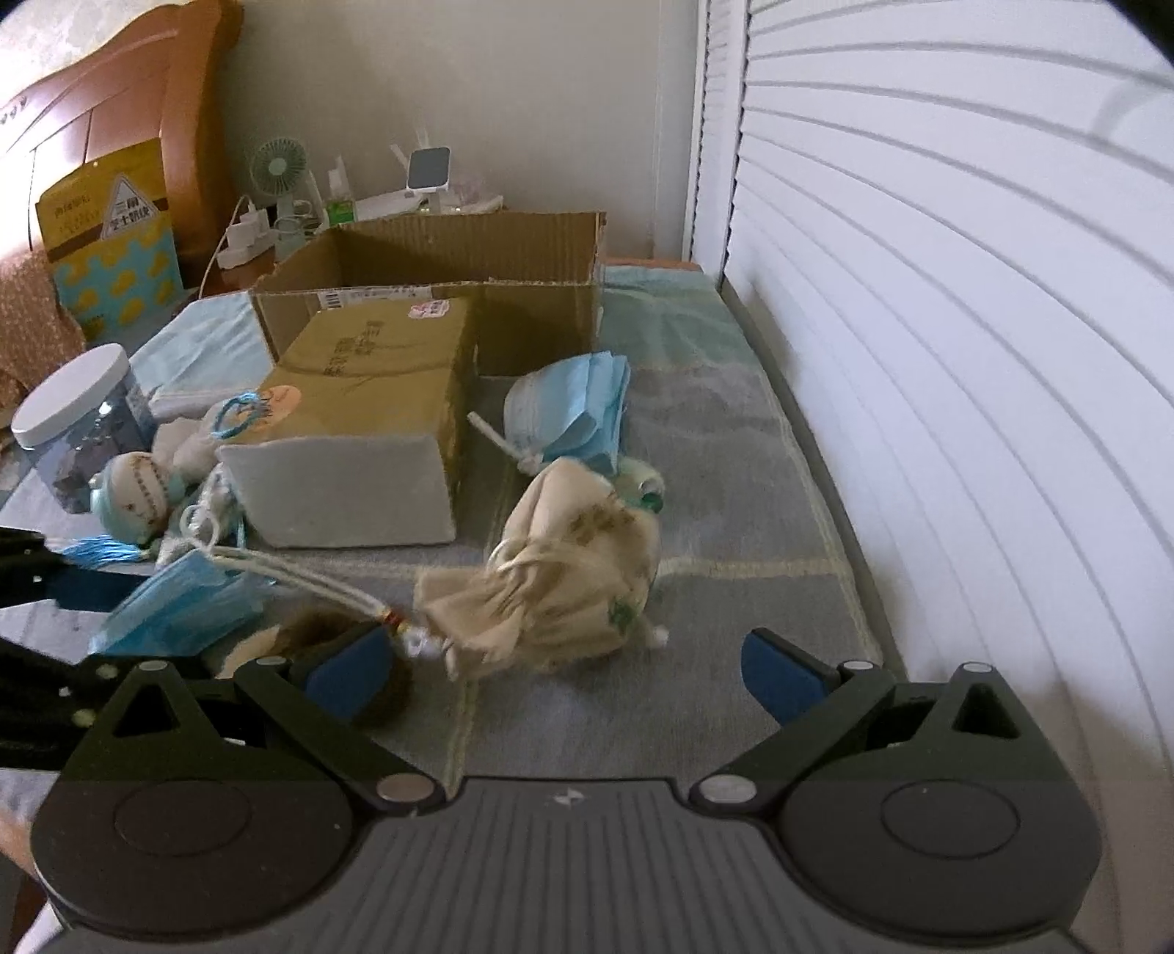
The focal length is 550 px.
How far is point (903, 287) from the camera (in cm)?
18.7
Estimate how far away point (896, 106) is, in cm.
15.8
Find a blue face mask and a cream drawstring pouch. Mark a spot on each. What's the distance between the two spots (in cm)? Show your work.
Blue face mask: at (564, 409), depth ≈ 24.0 cm
Cream drawstring pouch: at (564, 584), depth ≈ 15.1 cm
Gap across the image ≈ 6.4 cm
Depth gap = 24.0 - 15.1 = 8.9 cm
Straight-line distance = √(gap across the image² + depth gap²) = √(6.4² + 8.9²) = 11.0 cm
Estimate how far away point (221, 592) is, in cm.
17.1
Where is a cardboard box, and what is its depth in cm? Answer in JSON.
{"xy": [532, 269], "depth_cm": 39.9}
